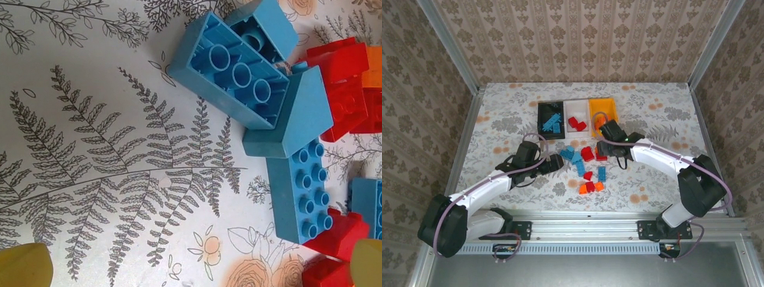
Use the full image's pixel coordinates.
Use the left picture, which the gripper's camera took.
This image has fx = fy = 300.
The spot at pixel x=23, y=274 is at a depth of 0.082m.
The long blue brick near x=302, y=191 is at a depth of 0.188m.
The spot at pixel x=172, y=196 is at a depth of 0.160m.
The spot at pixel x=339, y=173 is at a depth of 0.243m.
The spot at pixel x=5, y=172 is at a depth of 0.120m.
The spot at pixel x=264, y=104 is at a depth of 0.175m.
